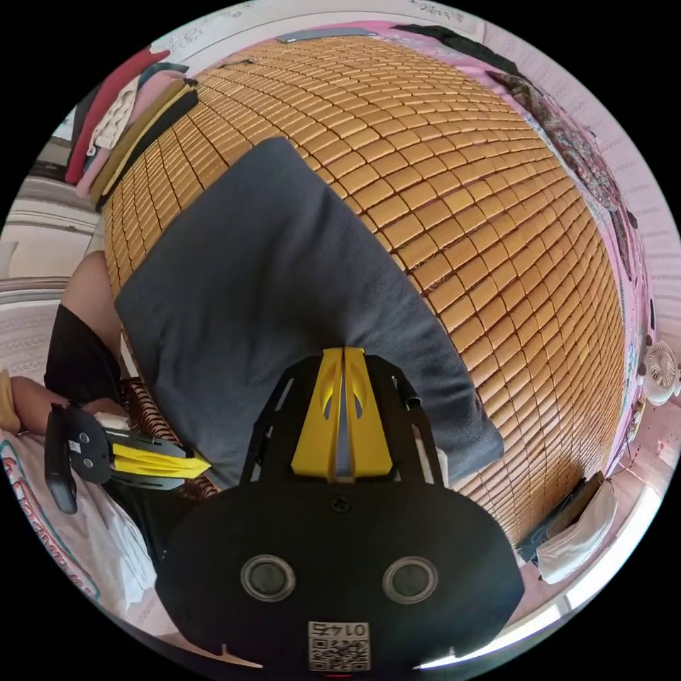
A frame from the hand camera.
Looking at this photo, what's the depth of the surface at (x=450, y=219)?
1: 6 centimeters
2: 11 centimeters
2

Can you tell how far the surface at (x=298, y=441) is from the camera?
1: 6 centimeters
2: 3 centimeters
1

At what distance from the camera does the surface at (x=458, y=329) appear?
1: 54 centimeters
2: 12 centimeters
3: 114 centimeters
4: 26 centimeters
2

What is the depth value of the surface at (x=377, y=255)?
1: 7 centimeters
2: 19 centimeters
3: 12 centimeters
3

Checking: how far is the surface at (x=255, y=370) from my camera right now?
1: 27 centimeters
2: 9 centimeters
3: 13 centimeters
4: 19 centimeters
3

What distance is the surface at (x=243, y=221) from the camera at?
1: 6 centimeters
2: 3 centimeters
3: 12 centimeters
3

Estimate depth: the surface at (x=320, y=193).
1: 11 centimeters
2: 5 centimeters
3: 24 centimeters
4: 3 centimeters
1

